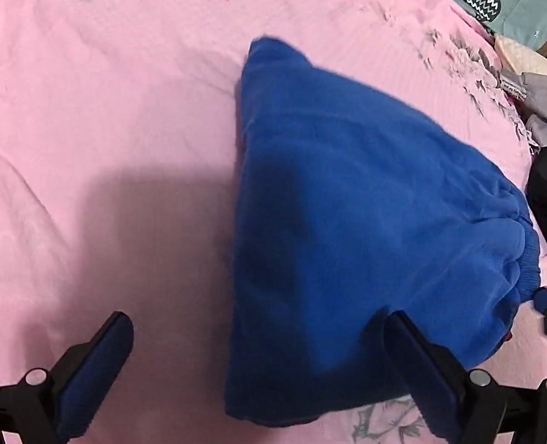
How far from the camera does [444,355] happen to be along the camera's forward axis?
7.8cm

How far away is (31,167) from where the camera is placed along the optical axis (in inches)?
4.99

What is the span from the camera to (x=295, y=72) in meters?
0.145

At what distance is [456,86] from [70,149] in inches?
17.32

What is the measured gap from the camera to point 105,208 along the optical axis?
0.449ft

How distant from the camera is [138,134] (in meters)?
0.157

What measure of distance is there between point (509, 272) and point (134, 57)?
282mm

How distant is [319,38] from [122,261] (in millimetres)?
253

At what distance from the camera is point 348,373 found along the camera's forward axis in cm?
10.1

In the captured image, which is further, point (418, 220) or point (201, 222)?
point (201, 222)

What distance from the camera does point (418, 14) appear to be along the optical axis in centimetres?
35.3

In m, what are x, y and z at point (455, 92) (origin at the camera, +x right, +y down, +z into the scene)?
(0.243, -0.171, 0.329)

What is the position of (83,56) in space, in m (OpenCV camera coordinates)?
(-0.129, -0.116, 0.159)

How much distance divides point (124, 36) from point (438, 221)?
0.232m

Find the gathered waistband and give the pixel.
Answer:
(530, 260)

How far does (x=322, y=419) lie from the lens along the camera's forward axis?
12.5 cm

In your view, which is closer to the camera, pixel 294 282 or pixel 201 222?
pixel 294 282

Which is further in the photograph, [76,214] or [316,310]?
[76,214]
